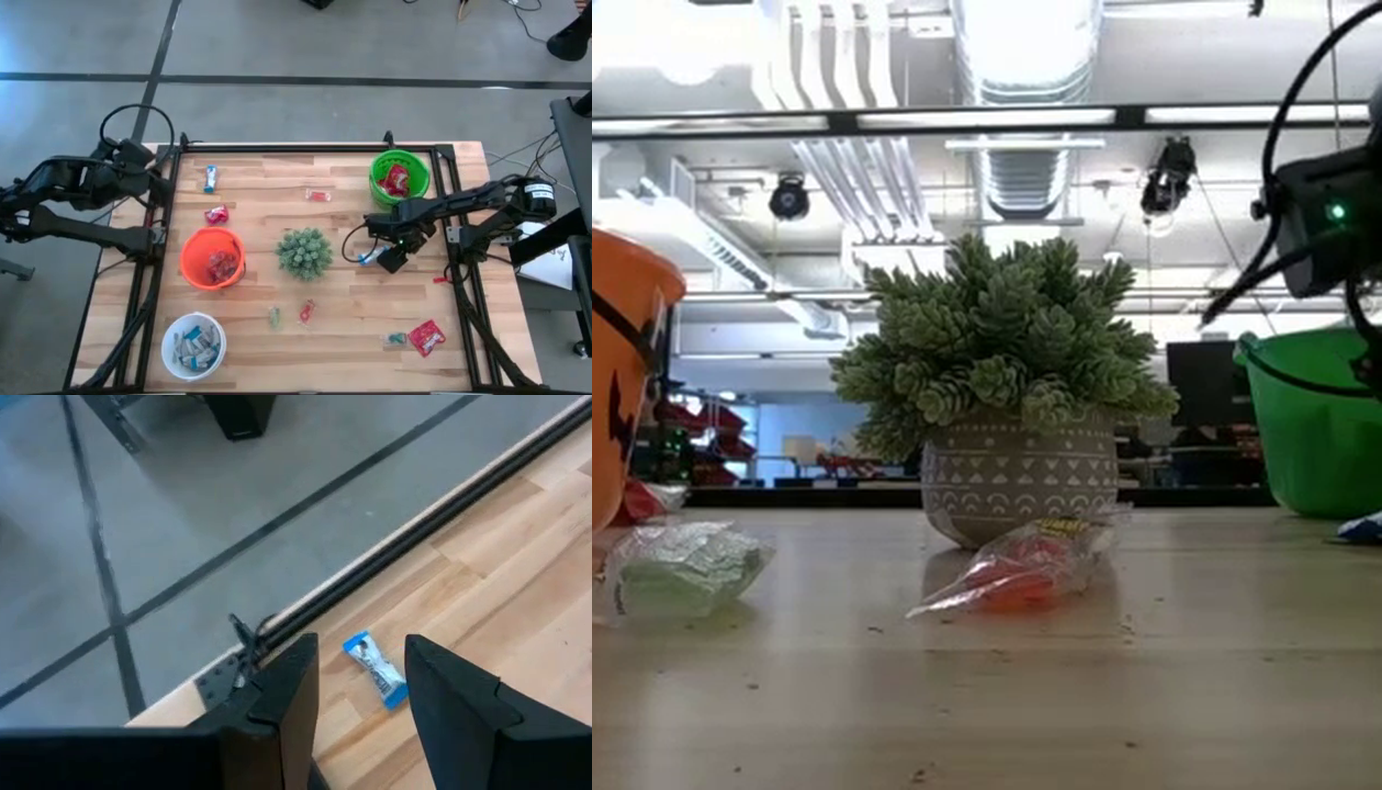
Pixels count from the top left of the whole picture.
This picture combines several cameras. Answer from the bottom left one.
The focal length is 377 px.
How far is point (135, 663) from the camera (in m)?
1.614
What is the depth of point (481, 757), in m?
0.064
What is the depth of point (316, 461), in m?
2.049
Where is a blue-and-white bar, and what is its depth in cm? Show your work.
Location: (374, 669)
Endpoints: (353, 636), (402, 702)
Size in pixels = sqrt((402 - 353)^2 + (702 - 636)^2) = 82 px
Physical size ≈ 9.2 cm
Distance = focal length * physical size / size in pixels = 377 * 9.2 / 82 = 42.3 cm
